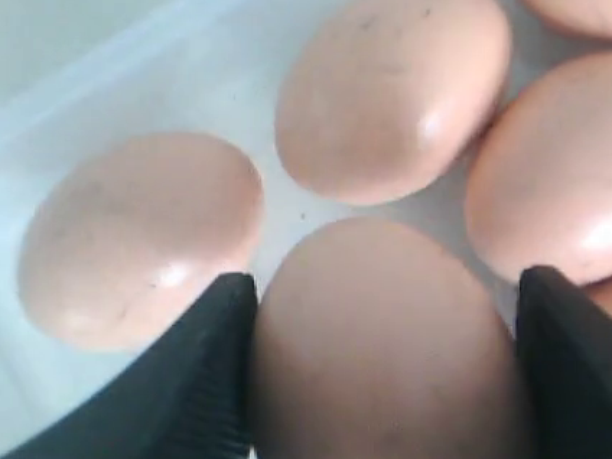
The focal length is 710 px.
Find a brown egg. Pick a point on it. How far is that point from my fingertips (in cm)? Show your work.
Where the fingertips would meet: pixel (386, 325), depth ~ 12.0 cm
Brown egg: pixel (390, 394), depth ~ 9.1 cm
Ahead = object depth - fingertip depth = 9.1 - 12.0 = -2.9 cm
Right of the fingertips ~ 0.0 cm
Down from the fingertips ~ 0.1 cm
Total distance = sqrt(ahead**2 + right**2 + down**2) = sqrt((-2.9)**2 + 0.0**2 + 0.1**2) = 2.9 cm
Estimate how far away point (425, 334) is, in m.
0.096
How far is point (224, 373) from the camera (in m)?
0.095
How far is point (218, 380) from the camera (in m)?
0.092
